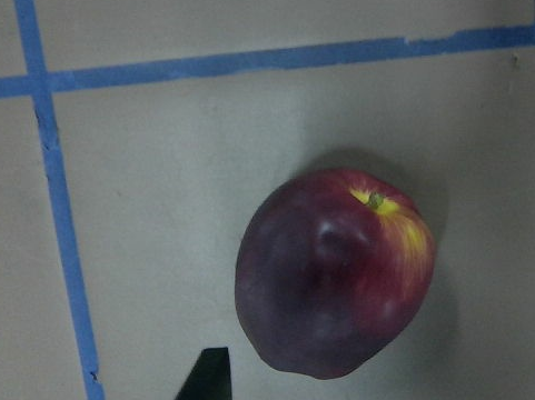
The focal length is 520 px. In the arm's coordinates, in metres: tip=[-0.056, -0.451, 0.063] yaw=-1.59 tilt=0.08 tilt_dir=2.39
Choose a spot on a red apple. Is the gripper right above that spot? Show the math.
Red apple: pixel (333, 287)
Going straight down, the gripper lands at: (382, 310)
Offset right in the picture ~ -0.018 m
Offset up in the picture ~ 0.010 m
Picture right, in the arm's axes = (cos(yaw), sin(yaw)) = (cos(-1.59), sin(-1.59)) = (-0.019, -1.000)
Picture up, in the arm's axes = (-sin(yaw), cos(yaw)) = (1.000, -0.019)
Move = offset right * picture right + offset up * picture up = -0.018 * (-0.019, -1.000) + 0.010 * (1.000, -0.019) = (0.010, 0.018) m
Goal = tip + move = (-0.056, -0.451) + (0.010, 0.018) = (-0.046, -0.433) m
Distance to move = sqrt(0.010**2 + 0.018**2) = 0.021 m
Lined up (within 0.02 m)? 0.021 >= 0.02, so no
